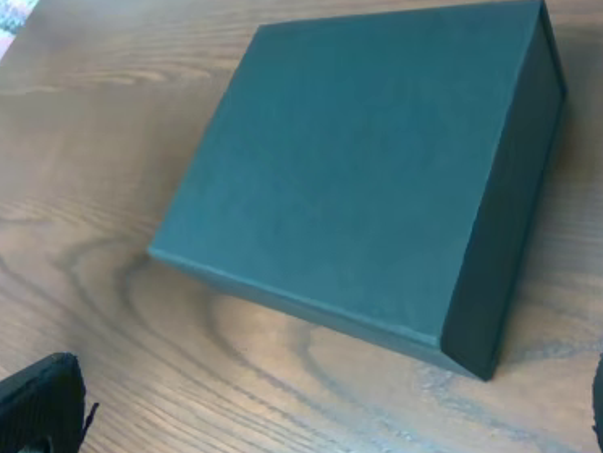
Distance from camera to the spot at (569, 42): does it exceed 17 inches?
a. Yes
b. No
b. No
Distance from camera to the spot at (537, 350): does it exceed 20 inches?
a. No
b. Yes
a. No
Distance from camera to the spot at (4, 26): does it exceed 30 inches?
a. No
b. Yes
b. Yes
Distance from camera to the spot at (115, 393): does it exceed 30 inches?
a. No
b. Yes
a. No
